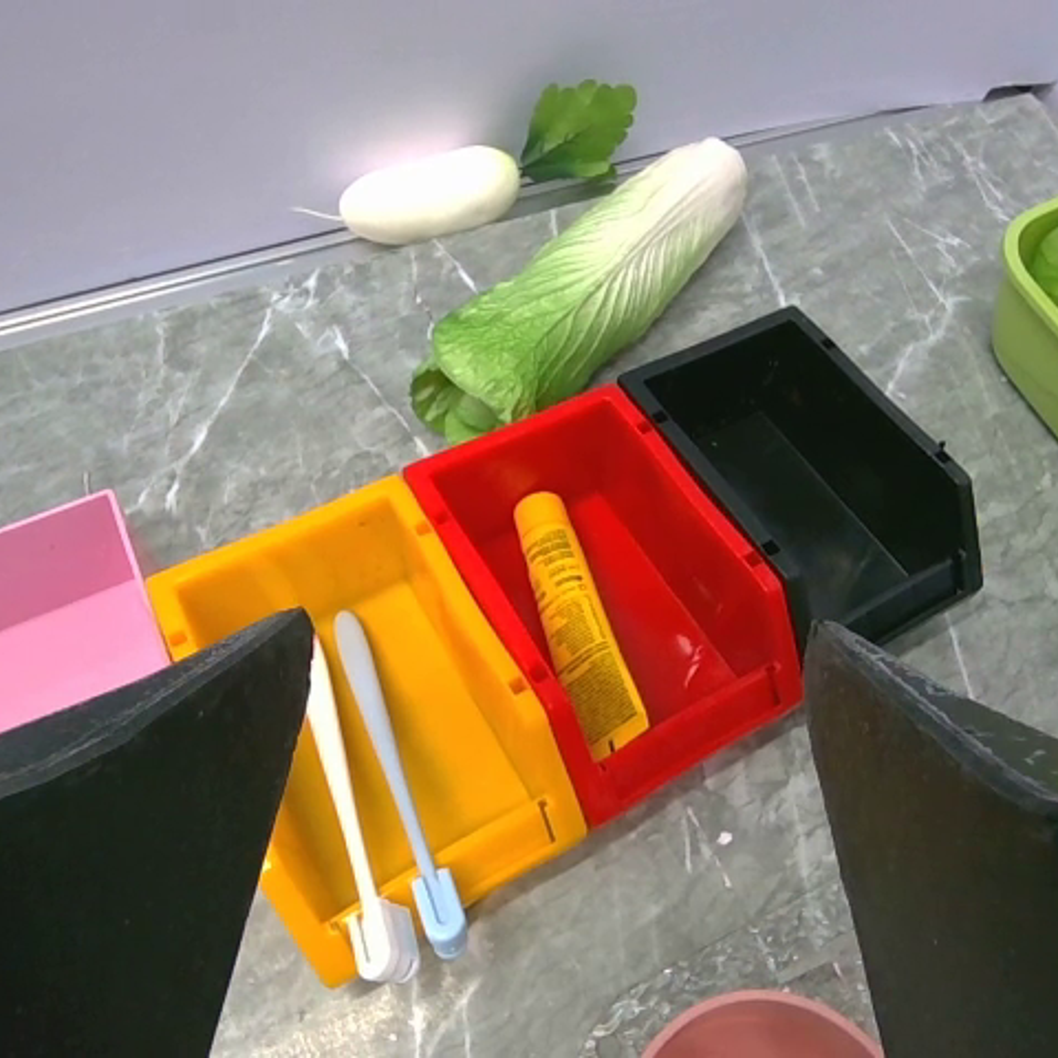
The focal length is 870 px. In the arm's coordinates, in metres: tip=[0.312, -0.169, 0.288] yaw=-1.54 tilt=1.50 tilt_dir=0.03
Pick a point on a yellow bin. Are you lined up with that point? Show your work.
Yellow bin: at (488, 776)
Where the gripper would land if it went straight down: (534, 940)
Error right in the picture ≈ -0.024 m
Error up in the picture ≈ 0.069 m
Picture right, in the arm's axes = (cos(yaw), sin(yaw)) = (cos(-1.54), sin(-1.54)) = (0.031, -1.000)
Picture up, in the arm's axes = (-sin(yaw), cos(yaw)) = (1.000, 0.031)
Move = error right · picture right + error up · picture up = -0.024 · (0.031, -1.000) + 0.069 · (1.000, 0.031) = (0.068, 0.026) m
Goal = tip + move = (0.312, -0.169) + (0.068, 0.026) = (0.380, -0.143) m
Distance to move = √(0.068² + 0.026²) = 0.073 m
Lined up (within 0.02 m)? 0.073 ≥ 0.02, so no
